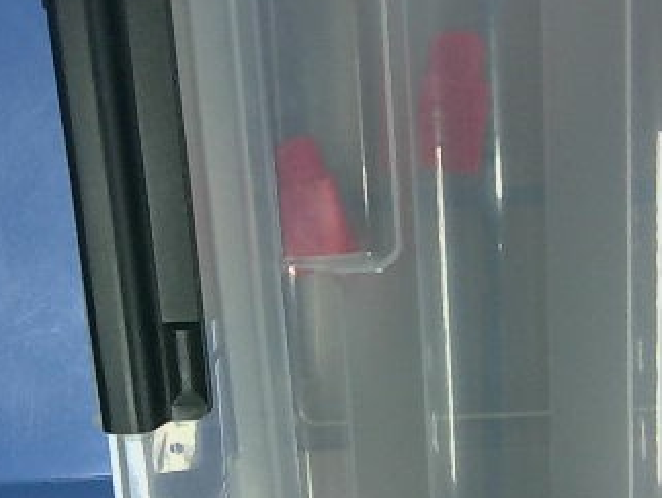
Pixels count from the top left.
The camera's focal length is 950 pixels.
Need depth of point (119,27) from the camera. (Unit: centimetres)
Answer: 26 cm.
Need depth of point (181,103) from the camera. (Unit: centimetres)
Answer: 27 cm.
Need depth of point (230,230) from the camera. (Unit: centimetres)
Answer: 28 cm.
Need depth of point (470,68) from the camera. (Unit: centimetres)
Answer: 43 cm.
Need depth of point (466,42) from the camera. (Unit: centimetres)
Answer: 42 cm.
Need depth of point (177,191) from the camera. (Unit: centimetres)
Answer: 27 cm.
